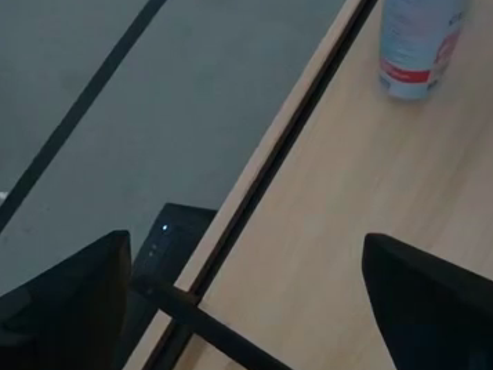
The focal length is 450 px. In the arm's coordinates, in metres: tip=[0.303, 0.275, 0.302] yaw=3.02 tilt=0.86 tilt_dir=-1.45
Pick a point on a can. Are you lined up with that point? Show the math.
Can: at (420, 10)
Spot straight below the gripper: (329, 361)
Error right in the image: about 0.088 m
Error up in the image: about 0.194 m
Image right, in the arm's axes = (cos(yaw), sin(yaw)) = (cos(3.02), sin(3.02)) = (-0.993, 0.121)
Image up, in the arm's axes = (-sin(yaw), cos(yaw)) = (-0.121, -0.993)
Move = error right * image right + error up * image up = 0.088 * (-0.993, 0.121) + 0.194 * (-0.121, -0.993) = (-0.111, -0.182) m
Goal = tip + move = (0.303, 0.275) + (-0.111, -0.182) = (0.192, 0.093) m
Length of the move = sqrt((-0.111)^2 + (-0.182)^2) = 0.213 m
Lined up (within 0.02 m)? 0.213 >= 0.02, so no
